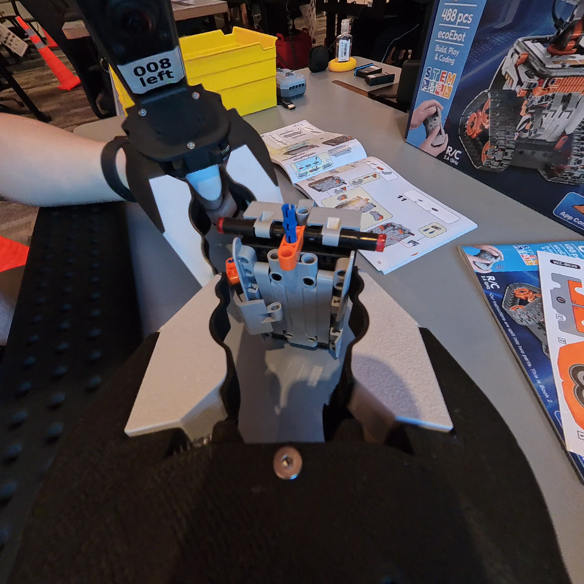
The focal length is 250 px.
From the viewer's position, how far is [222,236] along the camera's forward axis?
28.6 centimetres

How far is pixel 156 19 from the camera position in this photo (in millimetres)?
128

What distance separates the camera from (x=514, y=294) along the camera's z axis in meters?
0.205

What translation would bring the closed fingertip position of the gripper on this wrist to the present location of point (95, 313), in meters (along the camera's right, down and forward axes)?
(-0.165, 0.031, 0.055)

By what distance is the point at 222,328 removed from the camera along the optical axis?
0.106 metres

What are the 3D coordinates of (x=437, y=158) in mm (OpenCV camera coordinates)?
(203, -188, 343)

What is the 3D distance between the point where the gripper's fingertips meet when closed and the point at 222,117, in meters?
0.131

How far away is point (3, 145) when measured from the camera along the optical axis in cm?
26.8

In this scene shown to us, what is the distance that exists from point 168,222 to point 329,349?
14.5 centimetres

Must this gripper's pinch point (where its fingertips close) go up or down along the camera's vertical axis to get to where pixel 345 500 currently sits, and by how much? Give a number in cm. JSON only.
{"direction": "down", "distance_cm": 5.1}

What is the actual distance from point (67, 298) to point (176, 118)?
18.2cm

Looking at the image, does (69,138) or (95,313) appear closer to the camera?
(95,313)

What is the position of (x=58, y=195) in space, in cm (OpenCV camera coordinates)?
(-27.9, -11.6, 29.3)

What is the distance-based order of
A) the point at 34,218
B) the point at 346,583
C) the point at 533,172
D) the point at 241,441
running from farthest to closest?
the point at 34,218 → the point at 533,172 → the point at 241,441 → the point at 346,583

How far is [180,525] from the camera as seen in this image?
4.2cm

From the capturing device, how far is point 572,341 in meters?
0.178

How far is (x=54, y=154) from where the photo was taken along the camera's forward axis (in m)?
0.268

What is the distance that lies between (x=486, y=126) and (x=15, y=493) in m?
0.494

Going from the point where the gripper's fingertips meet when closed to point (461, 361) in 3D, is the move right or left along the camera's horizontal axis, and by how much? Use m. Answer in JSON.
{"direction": "right", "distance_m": 0.126}

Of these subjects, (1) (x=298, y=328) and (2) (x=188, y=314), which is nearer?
(2) (x=188, y=314)

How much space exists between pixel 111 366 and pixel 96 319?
5.2 centimetres

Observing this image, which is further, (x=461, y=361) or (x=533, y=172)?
(x=533, y=172)

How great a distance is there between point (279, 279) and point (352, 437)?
77 mm

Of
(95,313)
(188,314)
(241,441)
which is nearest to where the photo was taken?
(241,441)

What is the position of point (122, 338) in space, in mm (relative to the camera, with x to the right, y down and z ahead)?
(-135, 37, 196)

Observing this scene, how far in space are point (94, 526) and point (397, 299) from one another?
0.715 ft

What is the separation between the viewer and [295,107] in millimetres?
507
